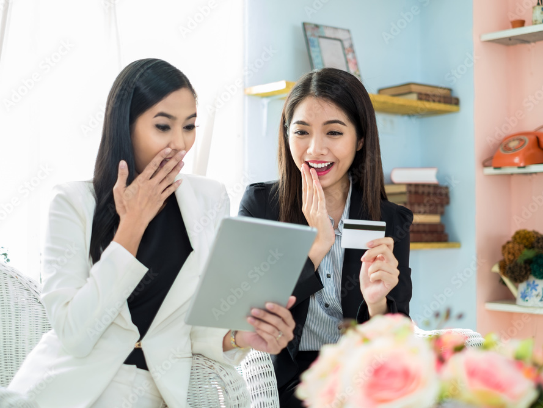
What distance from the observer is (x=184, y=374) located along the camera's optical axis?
1.43 m

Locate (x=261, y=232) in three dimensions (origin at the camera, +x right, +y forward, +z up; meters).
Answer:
(-0.02, 1.09, -0.05)

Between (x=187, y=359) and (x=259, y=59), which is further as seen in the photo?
(x=259, y=59)

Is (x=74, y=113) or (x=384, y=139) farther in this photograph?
(x=384, y=139)

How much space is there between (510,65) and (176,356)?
2813 millimetres

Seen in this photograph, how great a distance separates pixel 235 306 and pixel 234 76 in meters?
1.73

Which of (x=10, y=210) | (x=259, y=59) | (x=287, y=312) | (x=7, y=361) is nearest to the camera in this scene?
(x=287, y=312)

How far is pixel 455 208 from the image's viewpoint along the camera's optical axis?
3.30 metres

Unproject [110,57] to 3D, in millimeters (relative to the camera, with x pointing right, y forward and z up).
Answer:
(-657, 2352, 595)

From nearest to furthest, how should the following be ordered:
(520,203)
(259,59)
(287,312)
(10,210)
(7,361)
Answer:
(287,312) → (7,361) → (10,210) → (259,59) → (520,203)

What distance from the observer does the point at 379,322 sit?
0.80 m

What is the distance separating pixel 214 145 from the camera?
273cm

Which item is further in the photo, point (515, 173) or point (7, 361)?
point (515, 173)

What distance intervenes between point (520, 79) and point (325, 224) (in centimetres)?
220

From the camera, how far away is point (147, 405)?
56.1 inches

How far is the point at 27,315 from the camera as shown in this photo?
164 centimetres

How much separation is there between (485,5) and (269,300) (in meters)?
2.73

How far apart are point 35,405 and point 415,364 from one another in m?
0.81

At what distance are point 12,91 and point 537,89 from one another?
2.72m

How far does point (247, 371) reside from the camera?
1.64 meters

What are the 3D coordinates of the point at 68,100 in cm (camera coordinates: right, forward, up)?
(-80, 228, 41)

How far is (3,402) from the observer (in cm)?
109

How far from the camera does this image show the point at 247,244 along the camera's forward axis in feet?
3.64
